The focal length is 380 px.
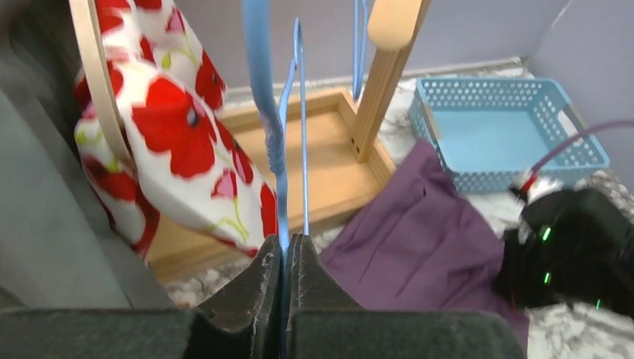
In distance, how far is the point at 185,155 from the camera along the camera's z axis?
0.201 meters

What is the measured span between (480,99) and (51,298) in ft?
2.529

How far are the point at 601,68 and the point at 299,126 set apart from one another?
0.637 metres

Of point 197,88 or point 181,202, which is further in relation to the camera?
point 197,88

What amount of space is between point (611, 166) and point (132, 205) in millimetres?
917

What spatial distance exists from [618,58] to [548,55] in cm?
15.8

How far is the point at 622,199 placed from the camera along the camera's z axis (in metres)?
0.707

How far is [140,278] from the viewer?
7.99 inches

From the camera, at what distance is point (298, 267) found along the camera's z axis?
104 mm

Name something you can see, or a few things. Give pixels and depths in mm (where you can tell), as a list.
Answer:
- hanger (260, 69)
- red-flowered garment (172, 147): 193 mm

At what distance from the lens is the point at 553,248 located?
13.90 inches

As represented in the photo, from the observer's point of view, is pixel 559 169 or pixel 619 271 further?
pixel 559 169

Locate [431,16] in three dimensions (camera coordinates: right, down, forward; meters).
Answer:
(0.219, -0.312, 0.735)

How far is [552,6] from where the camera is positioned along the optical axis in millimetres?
817

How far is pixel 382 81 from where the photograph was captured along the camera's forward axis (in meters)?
0.515

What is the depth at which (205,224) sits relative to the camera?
0.739 ft

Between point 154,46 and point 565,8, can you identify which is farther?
point 565,8

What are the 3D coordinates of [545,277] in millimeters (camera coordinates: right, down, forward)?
(243, 105, 397)
